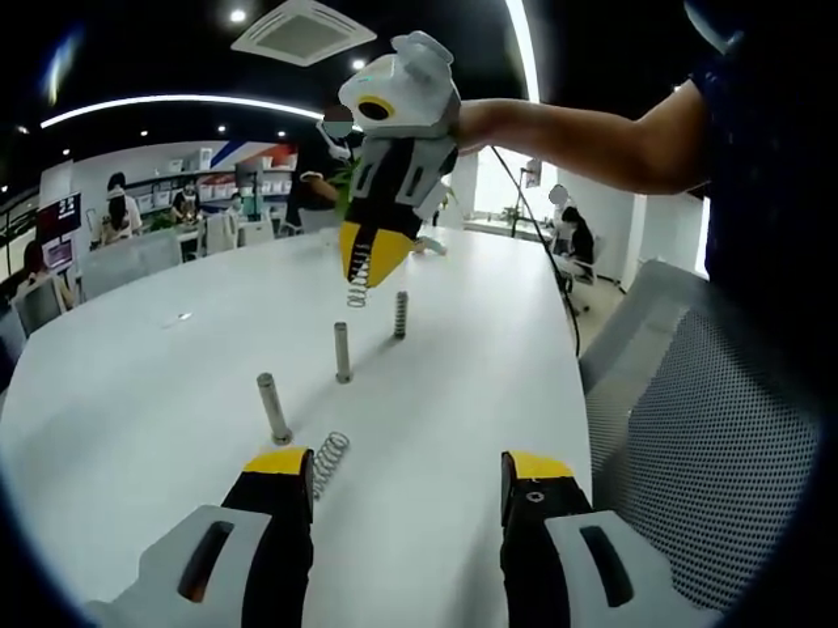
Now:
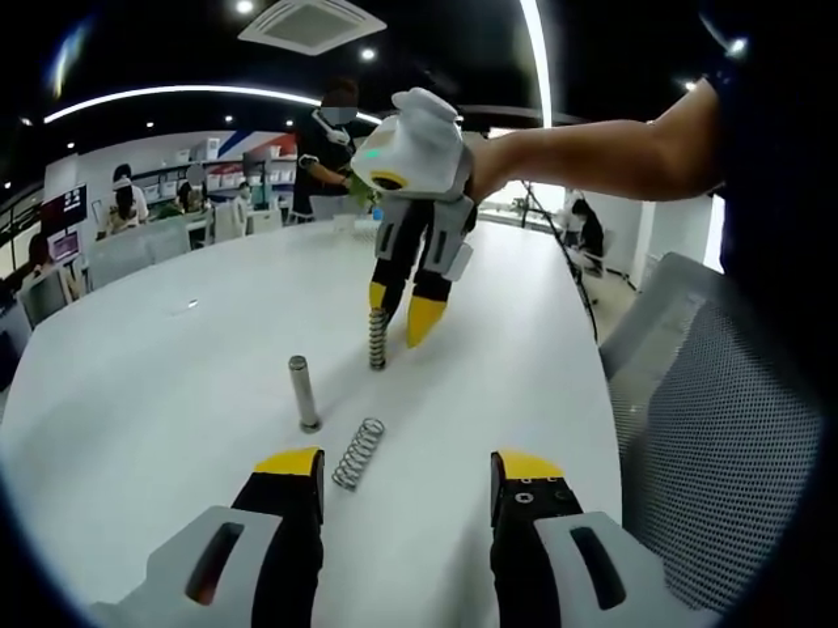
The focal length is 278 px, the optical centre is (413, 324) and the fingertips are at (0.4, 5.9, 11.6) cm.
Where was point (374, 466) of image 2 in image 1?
[338, 478]
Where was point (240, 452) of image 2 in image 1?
[221, 460]
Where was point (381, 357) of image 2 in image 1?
[348, 369]
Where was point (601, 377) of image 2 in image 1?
[579, 385]
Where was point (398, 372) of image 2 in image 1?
[367, 386]
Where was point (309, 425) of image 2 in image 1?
[281, 438]
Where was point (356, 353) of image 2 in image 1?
[326, 368]
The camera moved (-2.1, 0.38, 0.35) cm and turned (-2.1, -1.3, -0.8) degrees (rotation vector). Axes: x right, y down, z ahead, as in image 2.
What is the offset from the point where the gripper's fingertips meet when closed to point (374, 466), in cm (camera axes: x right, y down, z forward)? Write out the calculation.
In image 1: (338, 478)
Lens distortion: too large to triangulate
Depth by eye ≈ 15.6 cm
Right of the camera ≈ -2.4 cm
Down from the camera ≈ 8.8 cm
From the fingertips = (right, down, depth) − fingertips = (-2.4, 8.8, 15.6) − (0.4, 5.9, 11.6) = (-2.8, 2.9, 4.0) cm
Would closing now pinch that exact spot? no
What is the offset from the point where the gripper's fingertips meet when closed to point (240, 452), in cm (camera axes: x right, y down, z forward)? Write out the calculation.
In image 1: (221, 460)
Lens distortion: too large to triangulate
Depth by eye ≈ 14.7 cm
Right of the camera ≈ -11.7 cm
Down from the camera ≈ 8.7 cm
From the fingertips = (right, down, depth) − fingertips = (-11.7, 8.7, 14.7) − (0.4, 5.9, 11.6) = (-12.1, 2.8, 3.1) cm
Would closing now pinch that exact spot? no
